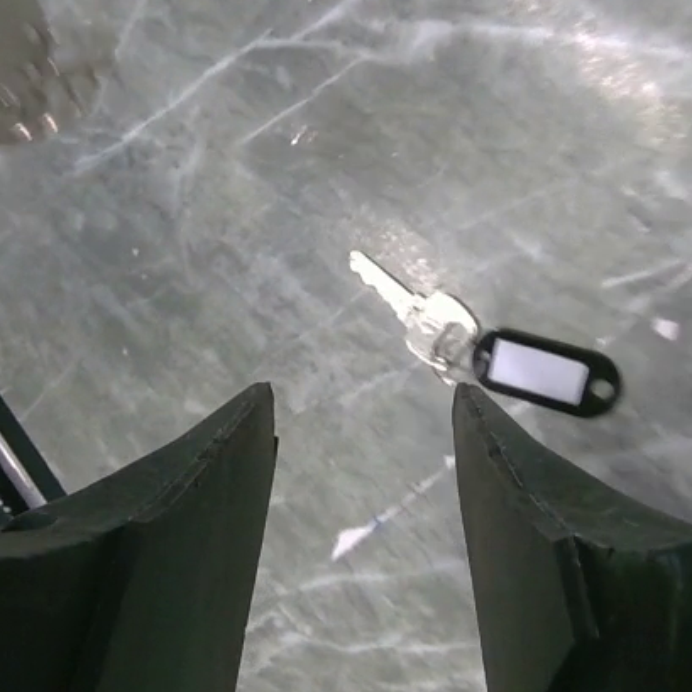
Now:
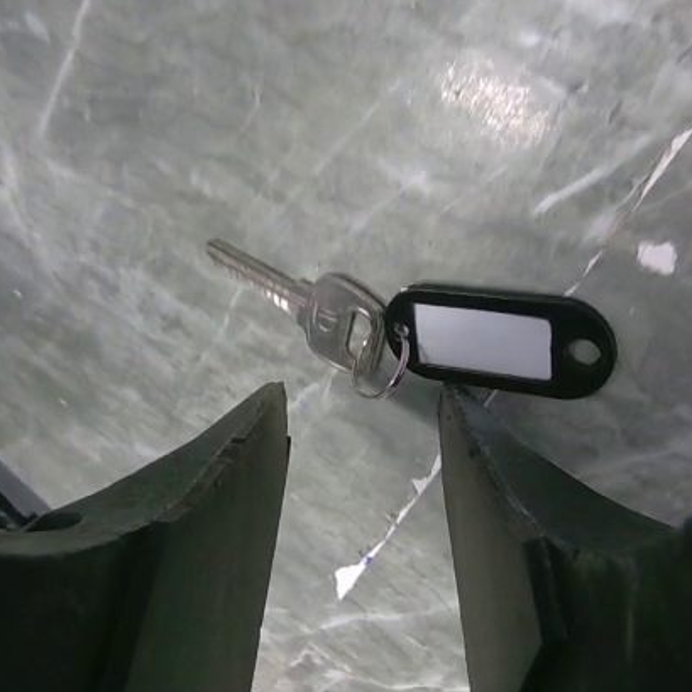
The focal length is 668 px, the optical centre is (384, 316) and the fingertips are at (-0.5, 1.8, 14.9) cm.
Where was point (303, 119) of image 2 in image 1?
[468, 193]
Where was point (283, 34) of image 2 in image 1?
[476, 142]
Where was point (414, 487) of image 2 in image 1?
[444, 463]
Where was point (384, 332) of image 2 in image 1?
[473, 348]
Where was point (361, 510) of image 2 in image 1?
[389, 478]
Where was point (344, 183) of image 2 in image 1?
[481, 239]
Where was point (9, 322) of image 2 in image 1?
[107, 272]
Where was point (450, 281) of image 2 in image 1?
[531, 322]
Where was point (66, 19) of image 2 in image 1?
[313, 81]
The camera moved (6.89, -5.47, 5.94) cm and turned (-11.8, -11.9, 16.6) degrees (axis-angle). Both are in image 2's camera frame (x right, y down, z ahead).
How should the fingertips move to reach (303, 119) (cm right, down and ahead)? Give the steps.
In image 1: (468, 193)
Lens distortion: small
Without the rotation = (468, 193) rotated by (11.8, 11.9, -16.6) degrees = (559, -8)
Disparity in x = 559 − 303 = 256 px
Pixels from centre = 559 − 384 = 175 px
Depth = (focal length × move right − pixels from centre × move ahead) ÷ disparity = (668 × 6.89 − 175 × 5.94) ÷ 256 = (4602.52 − 1039.5) ÷ 256 = 3563.02 ÷ 256 = 13.9 cm
Right of the camera = (x − centre x) × depth ÷ focal length = (303 − 384) × 13.9 ÷ 668 = -1.7 cm
Down from the camera = (y − centre y) × depth ÷ focal length = (119 − 316) × 13.9 ÷ 668 = -4.1 cm
From the fingertips = (right, down, depth) − fingertips = (-1.7, -4.1, 13.9) − (-0.5, 1.8, 14.9) = (-1.2, -5.9, -1.0) cm
If I closed now, would that point be between the fingertips? no
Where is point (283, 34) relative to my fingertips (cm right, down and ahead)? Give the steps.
In image 1: (476, 142)
Lens distortion: small
Without the rotation = (476, 142) rotated by (11.8, 11.9, -16.6) degrees = (553, -70)
Disparity in x = 553 − 283 = 270 px
Pixels from centre = 553 − 384 = 169 px
Depth = (focal length × move right − pixels from centre × move ahead) ÷ disparity = (668 × 6.89 − 169 × 5.94) ÷ 270 = (4602.52 − 1003.86) ÷ 270 = 3598.66 ÷ 270 = 13.3 cm
Right of the camera = (x − centre x) × depth ÷ focal length = (283 − 384) × 13.3 ÷ 668 = -2.0 cm
Down from the camera = (y − centre y) × depth ÷ focal length = (34 − 316) × 13.3 ÷ 668 = -5.6 cm
From the fingertips = (right, down, depth) − fingertips = (-2.0, -5.6, 13.3) − (-0.5, 1.8, 14.9) = (-1.5, -7.4, -1.6) cm
If I closed now, would that point be between the fingertips? no
